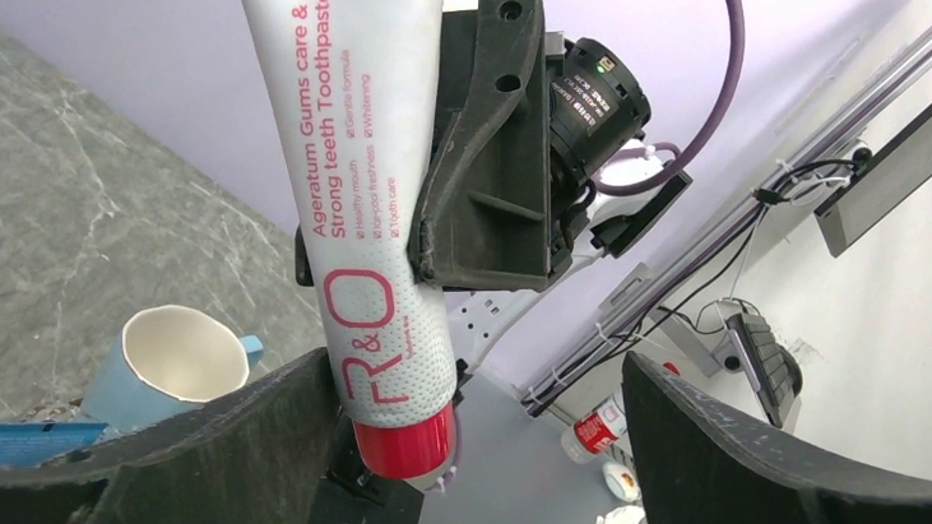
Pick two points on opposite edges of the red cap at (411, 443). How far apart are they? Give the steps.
Physical size ~ 2.4 cm
Edges: (361, 454), (454, 435)
Size in the image = sqrt((454 - 361)**2 + (454 - 435)**2) = 95 px
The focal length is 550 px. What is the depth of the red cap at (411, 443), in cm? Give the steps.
Depth = focal length * physical size / size in the image = 550 * 2.4 / 95 = 13.9 cm
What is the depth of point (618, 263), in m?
0.864
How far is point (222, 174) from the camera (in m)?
0.796
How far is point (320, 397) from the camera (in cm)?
12.9
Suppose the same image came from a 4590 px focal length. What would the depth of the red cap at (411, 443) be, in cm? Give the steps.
Depth = focal length * physical size / size in the image = 4590 * 2.4 / 95 = 116.0 cm
